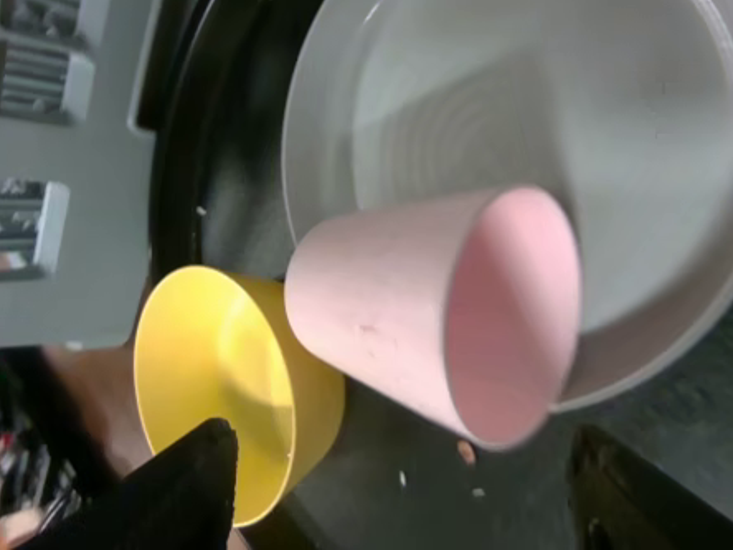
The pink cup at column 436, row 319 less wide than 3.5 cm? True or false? false
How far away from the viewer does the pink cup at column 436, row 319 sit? About 14 cm from the camera.
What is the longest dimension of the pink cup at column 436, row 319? About 10 cm, I think.
